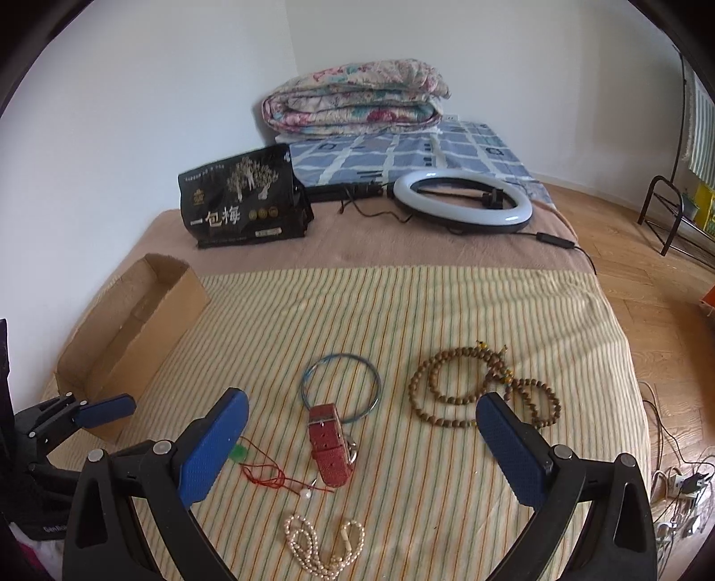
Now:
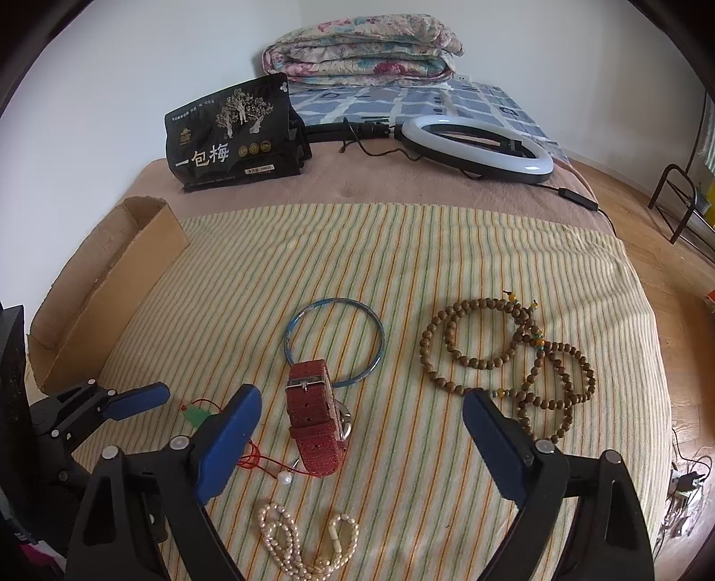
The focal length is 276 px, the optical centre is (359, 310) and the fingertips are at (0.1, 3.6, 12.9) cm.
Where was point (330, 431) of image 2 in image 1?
[340, 453]
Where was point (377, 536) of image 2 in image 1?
[379, 536]
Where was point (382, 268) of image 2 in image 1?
[378, 327]
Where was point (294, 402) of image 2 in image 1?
[314, 435]
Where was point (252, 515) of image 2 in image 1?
[279, 525]
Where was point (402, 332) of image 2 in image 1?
[394, 379]
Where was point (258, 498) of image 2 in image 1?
[284, 511]
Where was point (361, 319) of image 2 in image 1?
[362, 370]
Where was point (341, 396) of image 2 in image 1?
[348, 430]
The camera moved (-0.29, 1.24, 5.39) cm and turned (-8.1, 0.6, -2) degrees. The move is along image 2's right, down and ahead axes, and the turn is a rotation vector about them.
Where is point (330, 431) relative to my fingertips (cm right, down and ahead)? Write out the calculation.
Match in image 1: (340, 453)
Lens distortion: too large to triangulate
Depth by eye ≈ 11.6 cm
Right of the camera ≈ -1.3 cm
Down from the camera ≈ 5.5 cm
Offset = (right, down, depth) − fingertips = (-1.3, 5.5, 11.6) − (0.1, 3.6, 12.9) = (-1.4, 1.9, -1.3) cm
If I closed now, would that point be between the fingertips? maybe
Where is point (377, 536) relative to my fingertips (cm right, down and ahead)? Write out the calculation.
Match in image 1: (379, 536)
Lens distortion: too large to triangulate
Depth by eye ≈ 12.0 cm
Right of the camera ≈ 1.0 cm
Down from the camera ≈ 13.2 cm
Offset = (right, down, depth) − fingertips = (1.0, 13.2, 12.0) − (0.1, 3.6, 12.9) = (0.9, 9.6, -0.9) cm
If I closed now, would that point be between the fingertips? no
